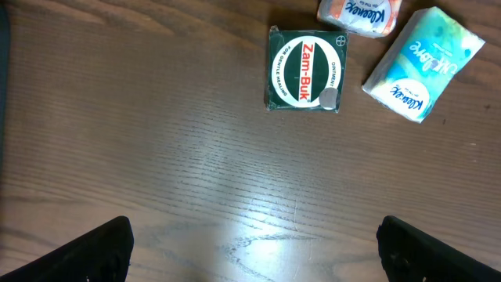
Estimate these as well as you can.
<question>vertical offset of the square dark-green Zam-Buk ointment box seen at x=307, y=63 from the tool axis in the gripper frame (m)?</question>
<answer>Go 0.039 meters up.</answer>
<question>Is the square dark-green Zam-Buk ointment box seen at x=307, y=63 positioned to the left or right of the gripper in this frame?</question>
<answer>Going by the photo, right.</answer>
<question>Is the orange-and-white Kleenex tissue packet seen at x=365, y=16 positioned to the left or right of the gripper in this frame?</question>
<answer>Going by the photo, right.</answer>
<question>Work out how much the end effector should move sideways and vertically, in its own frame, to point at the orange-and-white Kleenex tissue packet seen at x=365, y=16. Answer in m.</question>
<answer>It's 0.084 meters right and 0.073 meters up in the gripper's frame.</answer>
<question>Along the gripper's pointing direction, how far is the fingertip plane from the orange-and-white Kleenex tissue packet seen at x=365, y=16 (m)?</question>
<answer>Approx. 0.137 meters.</answer>
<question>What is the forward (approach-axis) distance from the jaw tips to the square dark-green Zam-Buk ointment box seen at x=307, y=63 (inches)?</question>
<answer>Something like 5.4 inches.</answer>
